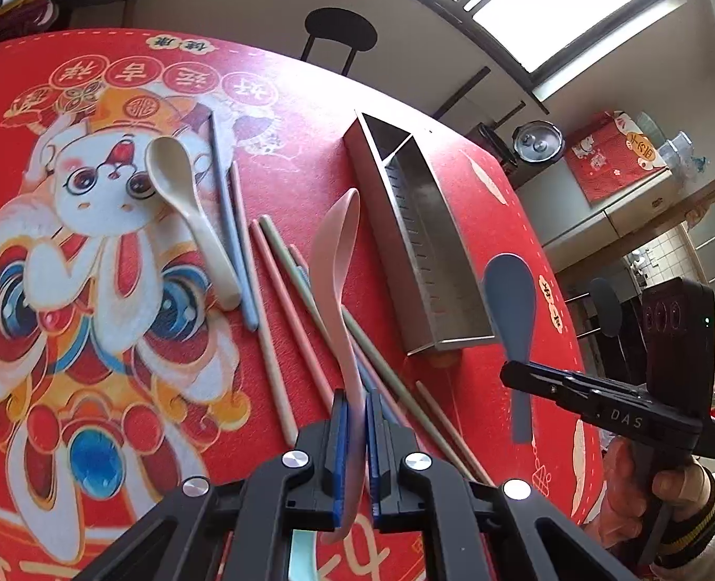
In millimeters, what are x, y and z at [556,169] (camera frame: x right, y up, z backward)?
(1188, 748, -1577)

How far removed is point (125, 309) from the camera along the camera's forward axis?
158 mm

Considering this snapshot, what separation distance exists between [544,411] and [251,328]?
0.389 meters

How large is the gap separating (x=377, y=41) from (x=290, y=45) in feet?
1.079

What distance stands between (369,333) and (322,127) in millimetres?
254

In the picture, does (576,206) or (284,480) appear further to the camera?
(576,206)

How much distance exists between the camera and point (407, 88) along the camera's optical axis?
122.0 centimetres

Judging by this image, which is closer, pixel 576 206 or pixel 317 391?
pixel 317 391

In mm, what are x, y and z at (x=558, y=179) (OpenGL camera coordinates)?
(1185, 684, -1570)

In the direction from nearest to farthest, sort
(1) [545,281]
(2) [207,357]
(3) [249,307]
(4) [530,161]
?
1. (2) [207,357]
2. (3) [249,307]
3. (1) [545,281]
4. (4) [530,161]

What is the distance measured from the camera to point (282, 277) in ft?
0.760

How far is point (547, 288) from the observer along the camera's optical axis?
541 millimetres

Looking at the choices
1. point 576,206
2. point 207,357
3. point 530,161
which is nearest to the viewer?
point 207,357

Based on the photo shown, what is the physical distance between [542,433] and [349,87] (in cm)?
58.2

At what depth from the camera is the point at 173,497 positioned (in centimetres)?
5.7

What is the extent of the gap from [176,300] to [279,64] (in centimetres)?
38.8

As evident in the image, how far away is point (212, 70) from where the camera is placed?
11.65 inches

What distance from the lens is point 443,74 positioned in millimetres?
1159

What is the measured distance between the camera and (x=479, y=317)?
300 millimetres

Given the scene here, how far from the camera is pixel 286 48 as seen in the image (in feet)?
3.018

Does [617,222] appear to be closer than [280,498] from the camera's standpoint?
No

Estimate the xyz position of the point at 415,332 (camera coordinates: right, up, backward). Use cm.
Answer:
(4.7, -3.4, -25.8)

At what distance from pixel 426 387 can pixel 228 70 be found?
0.424m
